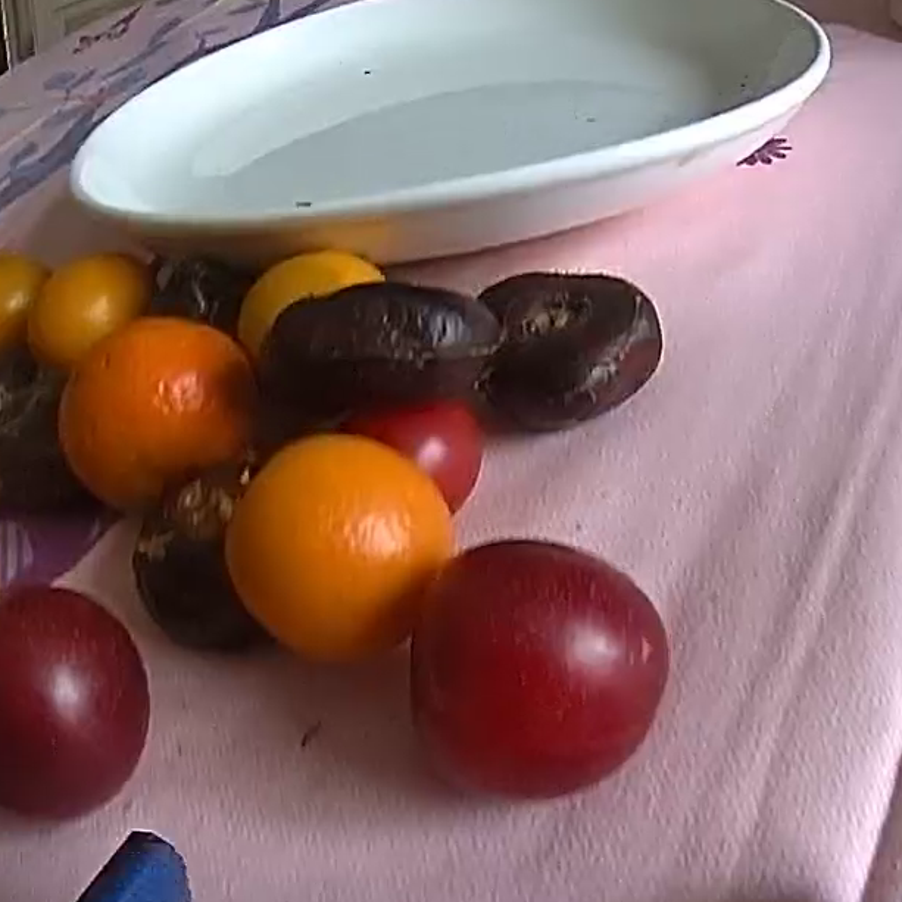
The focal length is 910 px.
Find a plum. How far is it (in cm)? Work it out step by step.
Pixel: (536, 668)
Edges: (535, 800), (545, 542)
Apparent size = √((545 - 535)² + (800 - 542)²) = 258 px
Physical size ≈ 3.6 cm
Distance = focal length × physical size / apparent size = 910 × 3.6 / 258 = 12.7 cm
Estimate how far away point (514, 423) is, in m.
0.194
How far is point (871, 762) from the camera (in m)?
0.132
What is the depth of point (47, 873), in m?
0.141
